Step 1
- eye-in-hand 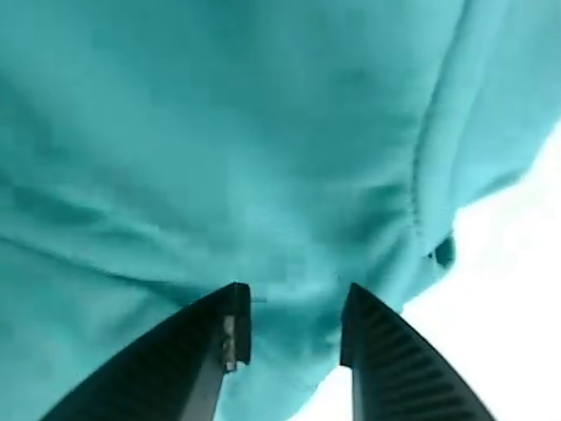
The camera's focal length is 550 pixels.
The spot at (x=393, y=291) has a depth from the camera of 5.7 inches.
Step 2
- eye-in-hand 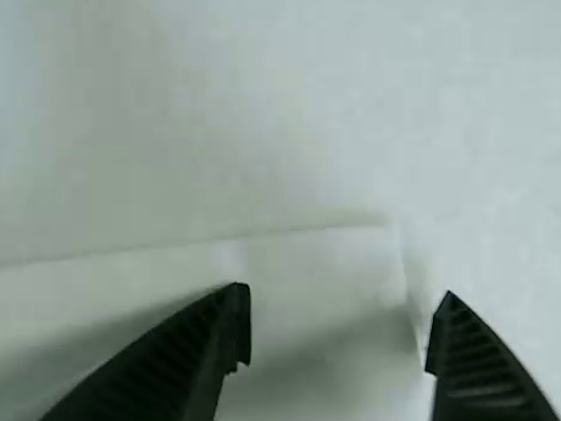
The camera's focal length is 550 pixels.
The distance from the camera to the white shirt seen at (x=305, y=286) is 5.4 inches.
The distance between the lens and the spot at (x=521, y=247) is 5.7 inches.
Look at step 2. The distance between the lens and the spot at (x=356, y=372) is 5.3 inches.
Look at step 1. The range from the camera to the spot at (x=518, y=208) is 5.6 inches.
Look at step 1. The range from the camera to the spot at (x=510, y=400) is 6.5 inches.
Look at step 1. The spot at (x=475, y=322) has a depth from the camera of 6.1 inches.
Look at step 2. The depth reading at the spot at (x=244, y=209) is 5.5 inches.
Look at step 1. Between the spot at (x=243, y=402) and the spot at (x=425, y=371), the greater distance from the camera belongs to the spot at (x=243, y=402).
